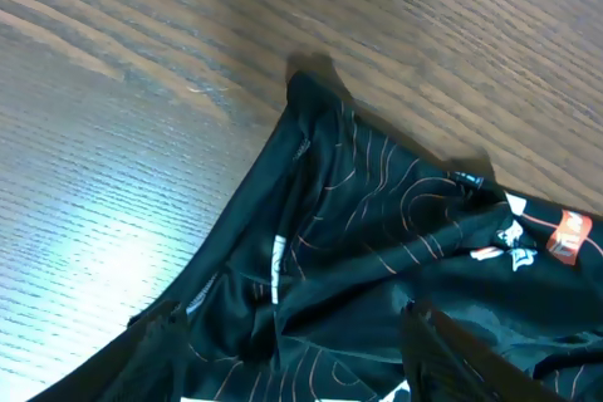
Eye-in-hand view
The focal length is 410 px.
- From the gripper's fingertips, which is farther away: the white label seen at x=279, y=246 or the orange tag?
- the orange tag
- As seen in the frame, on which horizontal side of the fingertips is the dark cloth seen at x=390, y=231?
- right
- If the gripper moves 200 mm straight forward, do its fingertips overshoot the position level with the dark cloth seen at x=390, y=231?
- yes
